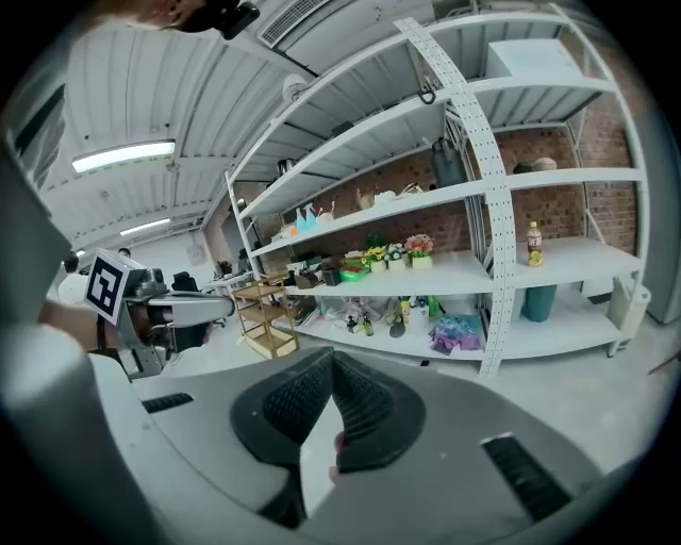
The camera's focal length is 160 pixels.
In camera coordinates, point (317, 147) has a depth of 1.38m.
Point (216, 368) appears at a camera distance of 1.41m.
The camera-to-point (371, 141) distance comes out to 0.79m.
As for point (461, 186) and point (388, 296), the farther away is point (388, 296).
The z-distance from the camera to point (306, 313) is 1.62m.
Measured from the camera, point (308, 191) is 1.45m away.
